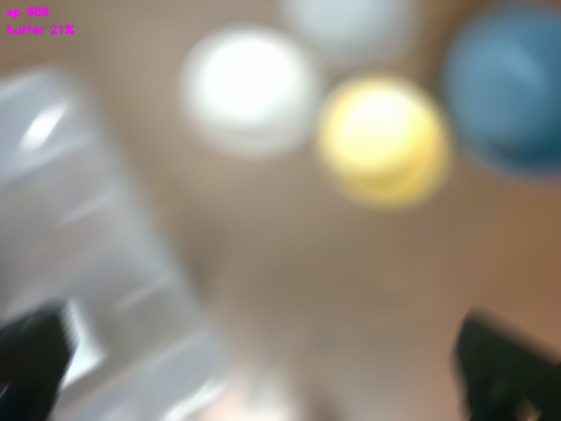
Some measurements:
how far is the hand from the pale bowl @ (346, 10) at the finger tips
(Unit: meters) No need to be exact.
0.43 metres
